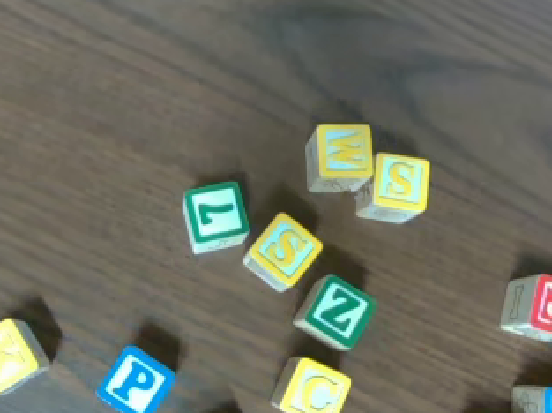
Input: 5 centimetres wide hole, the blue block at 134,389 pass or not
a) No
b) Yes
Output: b
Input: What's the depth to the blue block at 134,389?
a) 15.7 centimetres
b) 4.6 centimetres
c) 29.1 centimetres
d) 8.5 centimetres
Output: c
